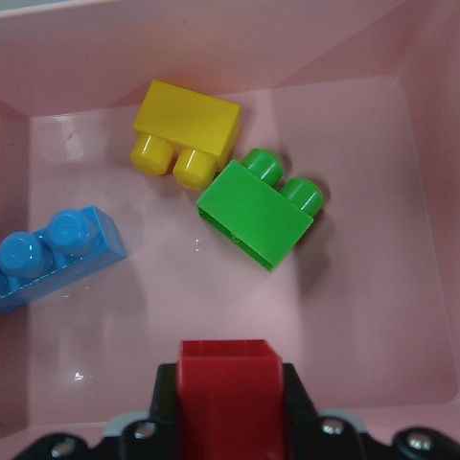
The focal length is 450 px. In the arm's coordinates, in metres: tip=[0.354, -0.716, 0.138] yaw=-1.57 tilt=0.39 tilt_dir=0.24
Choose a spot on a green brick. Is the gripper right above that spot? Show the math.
Green brick: pixel (264, 219)
Going straight down, the gripper lands at: (225, 390)
Offset right in the image ≈ 0.024 m
Offset up in the image ≈ 0.090 m
Image right, in the arm's axes = (cos(yaw), sin(yaw)) = (cos(-1.57), sin(-1.57)) = (0.001, -1.000)
Image up, in the arm's axes = (-sin(yaw), cos(yaw)) = (1.000, 0.001)
Move = offset right × image right + offset up × image up = 0.024 × (0.001, -1.000) + 0.090 × (1.000, 0.001) = (0.090, -0.024) m
Target = tip + move = (0.354, -0.716) + (0.090, -0.024) = (0.444, -0.740) m
Length of the move = √(0.090² + (-0.024)²) = 0.093 m
Lined up (within 0.02 m)? 0.093 ≥ 0.02, so no
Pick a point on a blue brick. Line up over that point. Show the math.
Blue brick: pixel (38, 263)
Going straight down, the gripper lands at: (225, 390)
Offset right in the image ≈ -0.107 m
Offset up in the image ≈ 0.065 m
Image right, in the arm's axes = (cos(yaw), sin(yaw)) = (cos(-1.57), sin(-1.57)) = (0.001, -1.000)
Image up, in the arm's axes = (-sin(yaw), cos(yaw)) = (1.000, 0.001)
Move = offset right × image right + offset up × image up = -0.107 × (0.001, -1.000) + 0.065 × (1.000, 0.001) = (0.065, 0.107) m
Target = tip + move = (0.354, -0.716) + (0.065, 0.107) = (0.419, -0.609) m
Length of the move = √(0.065² + 0.107²) = 0.125 m
Lined up before moving (within 0.02 m)? 0.125 ≥ 0.02, so no
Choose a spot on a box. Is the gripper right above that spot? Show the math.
Box: pixel (11, 107)
Going straight down, the gripper lands at: (225, 390)
Offset right in the image ≈ -0.152 m
Offset up in the image ≈ 0.188 m
Image right, in the arm's axes = (cos(yaw), sin(yaw)) = (cos(-1.57), sin(-1.57)) = (0.001, -1.000)
Image up, in the arm's axes = (-sin(yaw), cos(yaw)) = (1.000, 0.001)
Move = offset right × image right + offset up × image up = -0.152 × (0.001, -1.000) + 0.188 × (1.000, 0.001) = (0.188, 0.152) m
Target = tip + move = (0.354, -0.716) + (0.188, 0.152) = (0.542, -0.564) m
Length of the move = √(0.188² + 0.152²) = 0.242 m
Lined up (within 0.02 m)? 0.242 ≥ 0.02, so no
